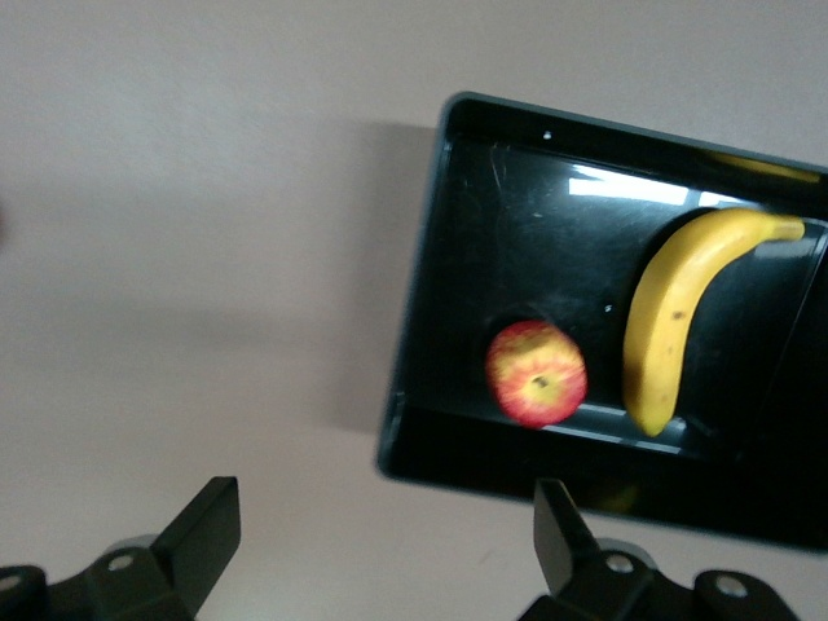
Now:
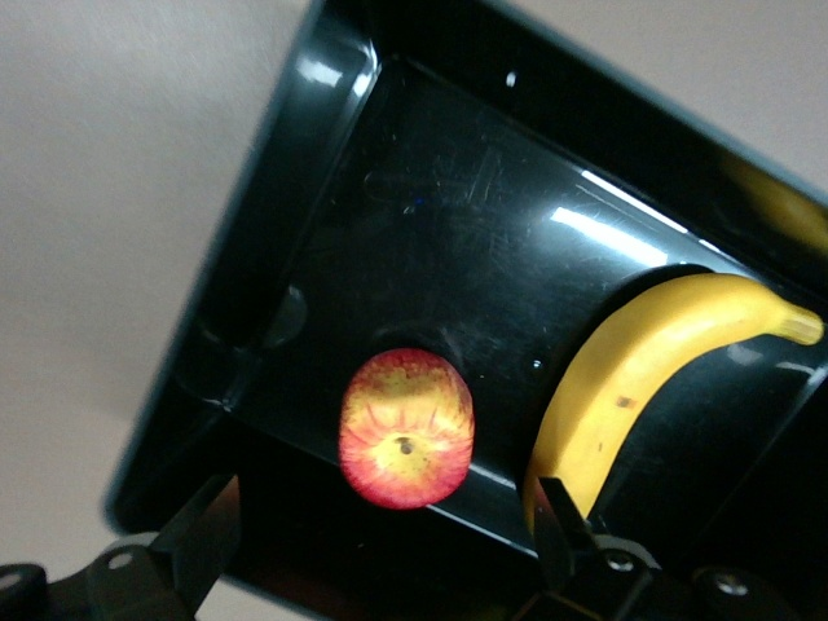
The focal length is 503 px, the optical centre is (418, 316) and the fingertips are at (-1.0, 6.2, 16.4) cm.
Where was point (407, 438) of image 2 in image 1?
[541, 377]
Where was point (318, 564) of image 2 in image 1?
[507, 473]
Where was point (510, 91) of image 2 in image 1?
[547, 140]
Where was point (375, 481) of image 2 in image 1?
[528, 410]
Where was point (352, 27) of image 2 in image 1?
[445, 132]
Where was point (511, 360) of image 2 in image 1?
[590, 310]
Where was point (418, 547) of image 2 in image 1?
[563, 454]
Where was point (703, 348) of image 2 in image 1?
[722, 263]
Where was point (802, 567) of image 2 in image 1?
out of view
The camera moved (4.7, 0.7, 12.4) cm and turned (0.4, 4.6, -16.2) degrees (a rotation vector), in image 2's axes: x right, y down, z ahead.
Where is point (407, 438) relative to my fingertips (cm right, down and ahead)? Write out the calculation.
In image 1: (541, 377)
Lens distortion: small
Corrected for the turn = (541, 377) rotated by (-0.4, -4.6, 16.2) degrees = (478, 405)
Disparity in x = 478 - 407 = 71 px
Pixels from centre = 478 - 418 = 60 px
Depth = (focal length * move right - pixels from centre * move ahead) / disparity = (503 * 4.7 - 60 * 12.4) / 71 = (2364.1 - 744) / 71 = 1620.1 / 71 = 22.8 cm
Right of the camera = (x - centre x) * depth / focal length = (407 - 418) * 22.8 / 503 = -0.5 cm
Down from the camera = (y - centre y) * depth / focal length = (438 - 316) * 22.8 / 503 = 5.5 cm
From the fingertips = (right, down, depth) - fingertips = (-0.5, 5.5, 22.8) - (-1.0, 6.2, 16.4) = (0.5, -0.7, 6.4) cm
Between the fingers? no
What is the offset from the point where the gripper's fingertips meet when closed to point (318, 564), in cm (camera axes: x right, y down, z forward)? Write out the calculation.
In image 1: (507, 473)
Lens distortion: small
Corrected for the turn = (507, 473) rotated by (-0.4, -4.6, 16.2) degrees = (419, 489)
Disparity in x = 419 - 318 = 101 px
Pixels from centre = 419 - 418 = 1 px
Depth = (focal length * move right - pixels from centre * move ahead) / disparity = (503 * 4.7 - 1 * 12.4) / 101 = (2364.1 - 12.4) / 101 = 2351.7 / 101 = 23.3 cm
Right of the camera = (x - centre x) * depth / focal length = (318 - 418) * 23.3 / 503 = -4.6 cm
Down from the camera = (y - centre y) * depth / focal length = (564 - 316) * 23.3 / 503 = 11.5 cm
From the fingertips = (right, down, depth) - fingertips = (-4.6, 11.5, 23.3) - (-1.0, 6.2, 16.4) = (-3.6, 5.3, 6.9) cm
Between the fingers? no
